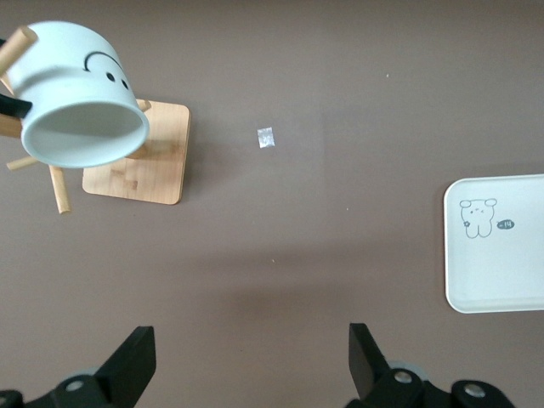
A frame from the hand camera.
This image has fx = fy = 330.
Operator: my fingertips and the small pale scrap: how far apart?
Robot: 40.7 cm
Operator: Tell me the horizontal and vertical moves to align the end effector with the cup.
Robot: 13.4 cm to the left and 13.1 cm up
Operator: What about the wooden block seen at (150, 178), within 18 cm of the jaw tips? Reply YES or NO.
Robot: NO
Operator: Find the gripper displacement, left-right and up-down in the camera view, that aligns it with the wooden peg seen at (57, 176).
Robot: 19.2 cm to the left and 7.9 cm up
